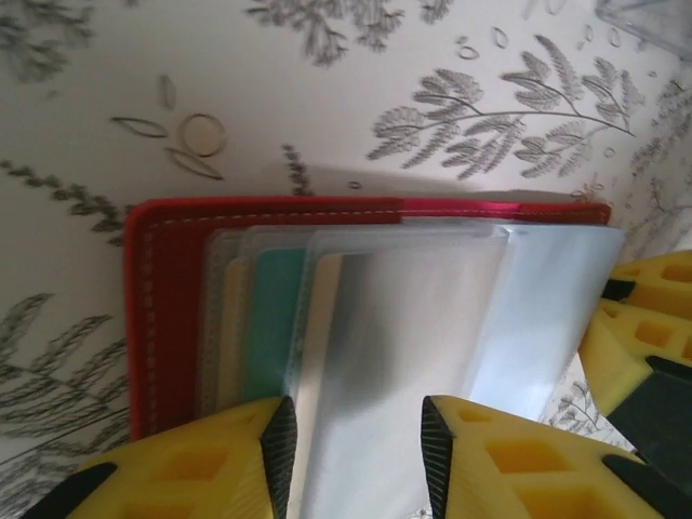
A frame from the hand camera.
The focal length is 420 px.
<question>The spot at (324, 212) — depth? Reply in plain English.</question>
<answer>8.9 cm.</answer>
<question>Tell me how far into the scene the spot at (490, 362) sits, measured from the camera. Reply in plain English.</question>
<answer>That's 13.3 cm.</answer>
<question>How far into the scene is the spot at (313, 399), counting from the camera? Reply in plain English.</question>
<answer>I'd estimate 9.5 cm.</answer>
<question>Depth reading at the spot at (363, 58)? Reply in plain English.</question>
<answer>It's about 8.2 cm away.</answer>
<question>How far is the spot at (673, 382) from where the picture was taken? Reply in plain English.</question>
<answer>It's roughly 12.4 cm from the lens.</answer>
<question>From the camera, how far is the spot at (62, 322)? Reply in plain English.</question>
<answer>Close to 7.1 cm.</answer>
<question>What's the z-distance of the spot at (82, 249) from the camera? Reply in plain English.</question>
<answer>Close to 6.9 cm.</answer>
